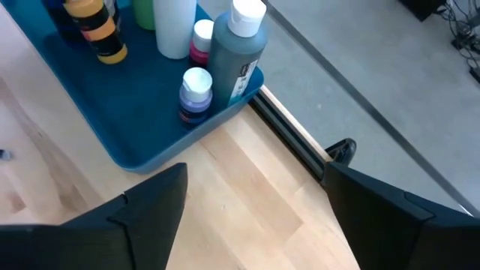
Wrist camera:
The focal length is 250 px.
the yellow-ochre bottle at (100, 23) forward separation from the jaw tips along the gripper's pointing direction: 16.4 centimeters
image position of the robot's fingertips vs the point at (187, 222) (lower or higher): higher
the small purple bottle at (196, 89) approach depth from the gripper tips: 12.7 centimeters
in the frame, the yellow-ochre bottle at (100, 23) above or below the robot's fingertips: above
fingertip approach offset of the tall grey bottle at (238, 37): 12.3 centimeters
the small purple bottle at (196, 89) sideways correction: 5.0 centimeters left
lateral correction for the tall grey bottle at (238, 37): left
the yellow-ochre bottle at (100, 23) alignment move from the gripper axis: 14.6 centimeters left, then 7.3 centimeters up
